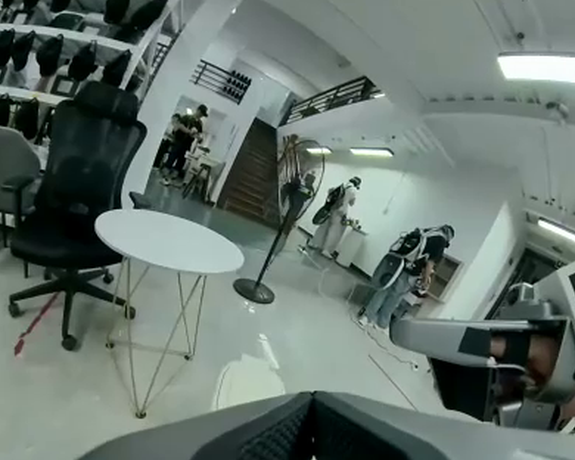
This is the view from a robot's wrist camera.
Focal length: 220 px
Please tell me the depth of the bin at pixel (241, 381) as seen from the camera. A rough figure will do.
21 inches.
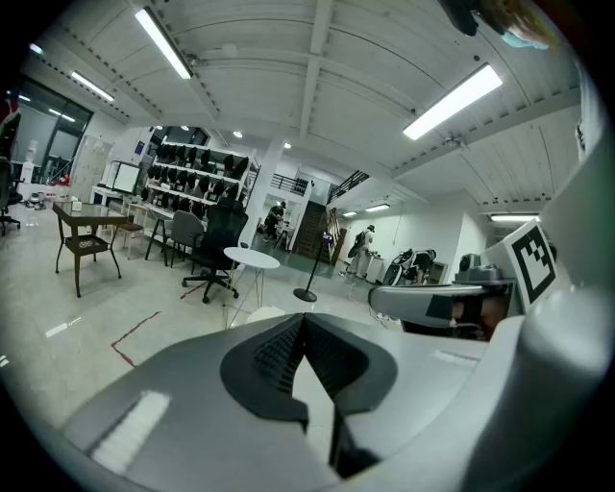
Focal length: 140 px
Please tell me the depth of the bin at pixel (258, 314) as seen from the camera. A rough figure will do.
33 inches.
